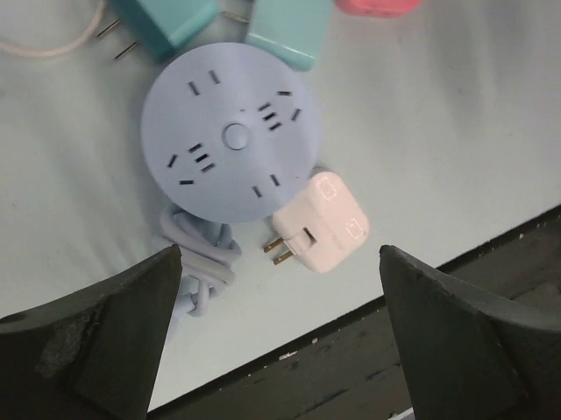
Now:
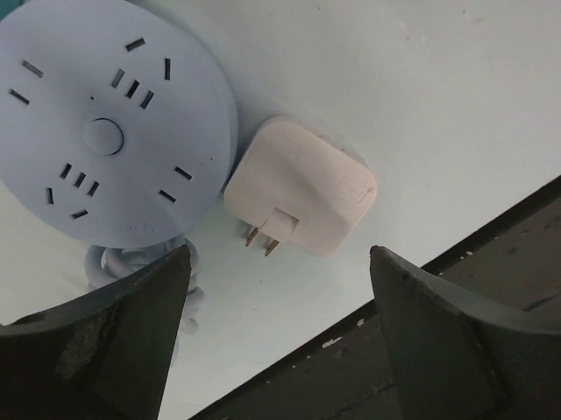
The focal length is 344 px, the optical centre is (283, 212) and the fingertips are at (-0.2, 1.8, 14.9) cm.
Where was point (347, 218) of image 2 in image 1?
[347, 248]
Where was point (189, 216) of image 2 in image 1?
[264, 211]
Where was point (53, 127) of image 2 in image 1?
[205, 116]
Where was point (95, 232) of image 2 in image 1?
[190, 199]
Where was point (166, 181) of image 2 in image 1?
[261, 181]
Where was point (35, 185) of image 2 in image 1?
[167, 150]
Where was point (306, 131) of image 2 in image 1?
[344, 184]
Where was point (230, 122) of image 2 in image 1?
[314, 161]
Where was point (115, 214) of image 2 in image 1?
[213, 191]
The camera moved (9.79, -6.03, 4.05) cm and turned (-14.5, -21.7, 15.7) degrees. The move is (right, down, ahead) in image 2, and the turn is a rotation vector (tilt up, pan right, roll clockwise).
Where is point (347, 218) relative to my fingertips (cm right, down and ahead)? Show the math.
Match in image 1: (347, 248)
Lens distortion: small
Corrected for the turn = (347, 248) rotated by (14.5, 21.7, -15.7) degrees = (497, 117)
Parallax in x = 497 − 347 = 150 px
Pixels from centre = 497 − 283 = 214 px
Depth = (focal length × move right − pixels from centre × move ahead) ÷ parallax = (344 × 9.79 − 214 × 4.05) ÷ 150 = (3367.76 − 866.7) ÷ 150 = 2501.06 ÷ 150 = 16.7 cm
Right of the camera = (x − centre x) × depth ÷ focal length = (347 − 283) × 16.7 ÷ 344 = 3.1 cm
Down from the camera = (y − centre y) × depth ÷ focal length = (218 − 212) × 16.7 ÷ 344 = 0.3 cm
Offset = (right, down, depth) − fingertips = (3.1, 0.3, 16.7) − (-0.2, 1.8, 14.9) = (3.3, -1.5, 1.8) cm
If I closed now, would that point be between the fingertips? no
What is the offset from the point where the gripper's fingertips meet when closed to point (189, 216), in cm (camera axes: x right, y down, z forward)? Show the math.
Match in image 1: (264, 211)
Lens distortion: small
Corrected for the turn = (264, 211) rotated by (14.5, 21.7, -15.7) degrees = (387, 106)
Parallax in x = 387 − 189 = 198 px
Pixels from centre = 387 − 283 = 104 px
Depth = (focal length × move right − pixels from centre × move ahead) ÷ parallax = (344 × 9.79 − 104 × 4.05) ÷ 198 = (3367.76 − 421.2) ÷ 198 = 2946.56 ÷ 198 = 14.9 cm
Right of the camera = (x − centre x) × depth ÷ focal length = (189 − 283) × 14.9 ÷ 344 = -4.1 cm
Down from the camera = (y − centre y) × depth ÷ focal length = (216 − 212) × 14.9 ÷ 344 = 0.2 cm
Offset = (right, down, depth) − fingertips = (-4.1, 0.2, 14.9) − (-0.2, 1.8, 14.9) = (-3.9, -1.6, 0.0) cm
If I closed now, would that point be between the fingertips? maybe
